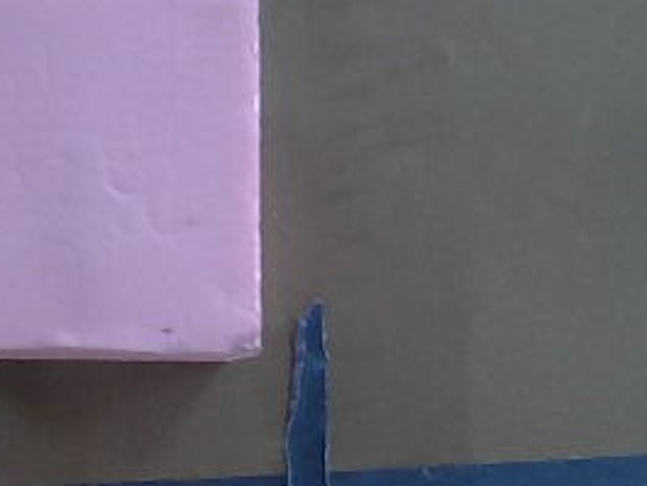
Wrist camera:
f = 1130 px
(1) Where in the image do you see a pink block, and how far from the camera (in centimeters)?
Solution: (x=67, y=162), 19.8 cm
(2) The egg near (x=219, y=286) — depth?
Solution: There isn't an egg in this view.
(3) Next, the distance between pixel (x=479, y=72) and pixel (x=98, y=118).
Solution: Approximately 11.1 cm.
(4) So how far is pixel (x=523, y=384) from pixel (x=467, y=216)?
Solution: About 4.1 cm.
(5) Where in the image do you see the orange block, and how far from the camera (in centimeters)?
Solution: I don't see the orange block anywhere in the frame.
